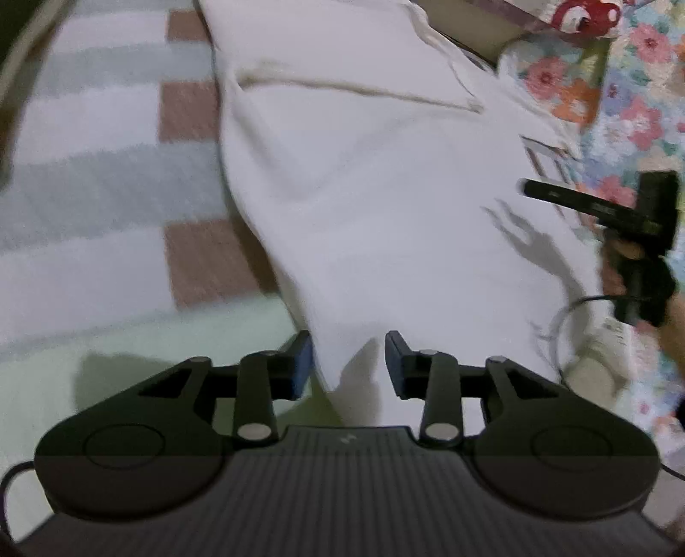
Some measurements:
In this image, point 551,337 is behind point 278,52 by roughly 8.9 cm.
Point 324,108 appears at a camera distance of 24.7 cm.
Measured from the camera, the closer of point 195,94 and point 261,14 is point 195,94.
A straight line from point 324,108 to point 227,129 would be 9.2 cm long.
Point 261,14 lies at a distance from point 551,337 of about 48.7 cm.
